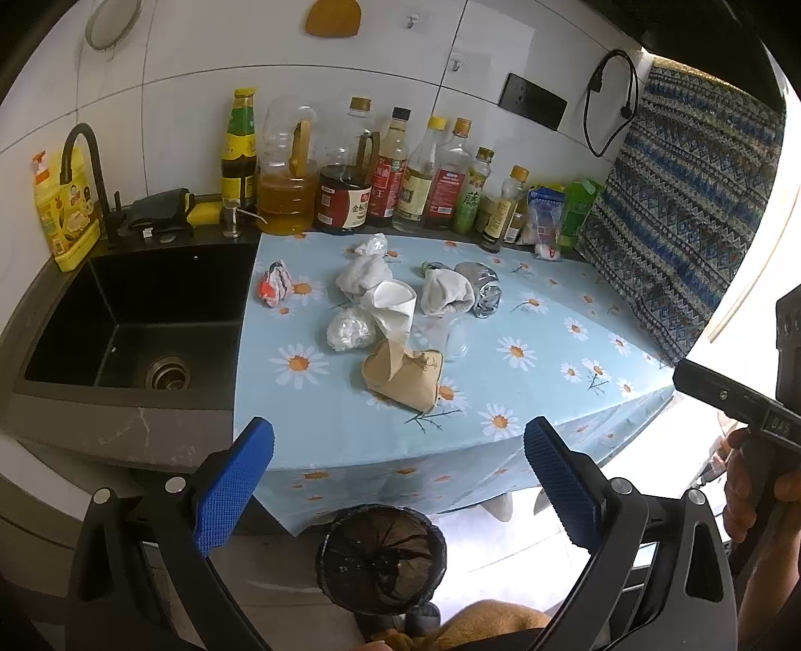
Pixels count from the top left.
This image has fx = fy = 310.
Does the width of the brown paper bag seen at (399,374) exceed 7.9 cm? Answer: no
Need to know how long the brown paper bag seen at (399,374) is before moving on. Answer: 8.3 cm
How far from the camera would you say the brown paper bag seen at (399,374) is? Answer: 32.0 cm
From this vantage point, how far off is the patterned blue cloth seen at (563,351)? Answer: 47.1 cm
